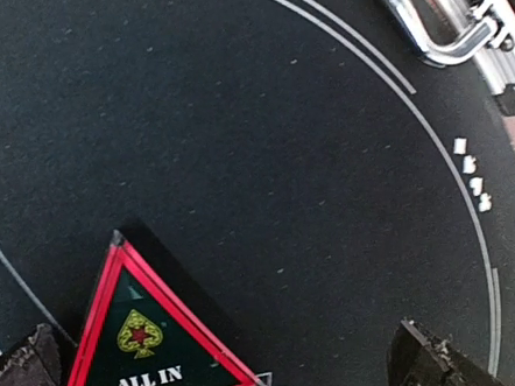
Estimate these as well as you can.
Query: Tell me the sideways distance I'd have to cover to line up with the triangular marker seen at (153, 345). (in cm) No need to be exact.
Result: 2 cm to the left.
